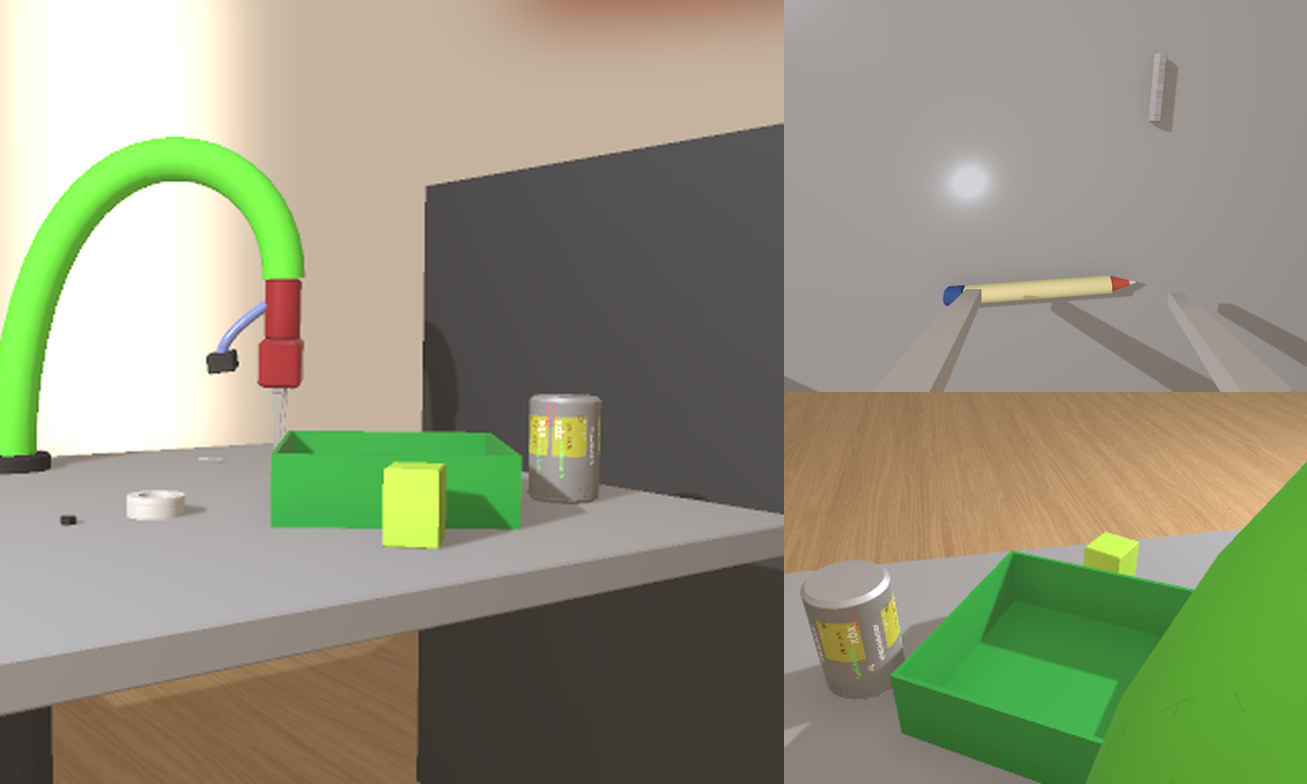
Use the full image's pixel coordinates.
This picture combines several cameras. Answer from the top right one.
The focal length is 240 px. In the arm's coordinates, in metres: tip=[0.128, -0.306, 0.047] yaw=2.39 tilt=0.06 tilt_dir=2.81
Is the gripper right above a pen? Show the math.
Pen: at (1040, 288)
Spot straight below the gripper: (1069, 266)
Error right in the picture ≈ -0.015 m
Error up in the picture ≈ -0.007 m
Picture right, in the arm's axes = (cos(yaw), sin(yaw)) = (cos(2.39), sin(2.39)) = (-0.731, 0.683)
Picture up, in the arm's axes = (-sin(yaw), cos(yaw)) = (-0.683, -0.731)
Move = error right · picture right + error up · picture up = -0.015 · (-0.731, 0.683) + (-0.007) · (-0.683, -0.731) = (0.016, -0.005) m
Goal = tip + move = (0.128, -0.306) + (0.016, -0.005) = (0.144, -0.311) m
Distance to move = √(0.016² + (-0.005)²) = 0.017 m
Lined up (within 0.02 m)? 0.017 < 0.02, so yes
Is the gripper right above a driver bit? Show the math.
Driver bit: at (1158, 86)
Spot straight below the gripper: (1069, 266)
Error right in the picture ≈ 0.039 m
Error up in the picture ≈ 0.094 m
Picture right, in the arm's axes = (cos(yaw), sin(yaw)) = (cos(2.39), sin(2.39)) = (-0.731, 0.683)
Picture up, in the arm's axes = (-sin(yaw), cos(yaw)) = (-0.683, -0.731)
Move = error right · picture right + error up · picture up = 0.039 · (-0.731, 0.683) + 0.094 · (-0.683, -0.731) = (-0.093, -0.042) m
Goal = tip + move = (0.128, -0.306) + (-0.093, -0.042) = (0.035, -0.348) m
Distance to move = √((-0.093)² + (-0.042)²) = 0.102 m
Lined up (within 0.02 m)? 0.102 ≥ 0.02, so no
